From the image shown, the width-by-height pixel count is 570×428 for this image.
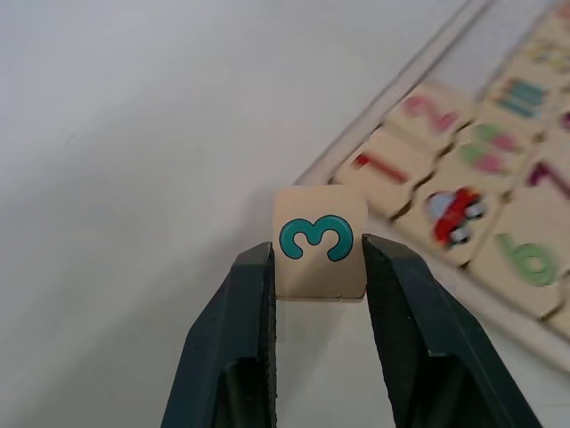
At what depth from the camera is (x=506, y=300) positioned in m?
0.12

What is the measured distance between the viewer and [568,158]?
0.466 feet

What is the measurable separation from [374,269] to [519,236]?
0.07 m

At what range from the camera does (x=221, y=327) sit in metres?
0.07

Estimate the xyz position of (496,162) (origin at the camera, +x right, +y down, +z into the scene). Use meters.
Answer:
(0.086, -0.021, 0.141)

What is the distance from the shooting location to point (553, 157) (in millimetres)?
142

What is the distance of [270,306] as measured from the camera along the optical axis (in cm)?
7.2

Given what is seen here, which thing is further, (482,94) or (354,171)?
(482,94)

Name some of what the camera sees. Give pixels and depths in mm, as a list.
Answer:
- matt pale-wood tile (321, 256): 96 mm

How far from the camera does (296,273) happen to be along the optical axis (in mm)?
95

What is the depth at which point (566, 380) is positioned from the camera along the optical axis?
0.11 metres

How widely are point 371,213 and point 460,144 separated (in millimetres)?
53

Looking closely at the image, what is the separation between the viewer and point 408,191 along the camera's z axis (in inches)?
5.31

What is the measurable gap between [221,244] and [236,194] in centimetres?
2.2

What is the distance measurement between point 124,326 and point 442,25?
0.697ft

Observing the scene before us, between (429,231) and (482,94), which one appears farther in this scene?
(482,94)

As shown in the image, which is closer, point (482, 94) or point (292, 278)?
point (292, 278)

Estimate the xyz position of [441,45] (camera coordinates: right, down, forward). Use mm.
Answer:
(82, -89, 181)
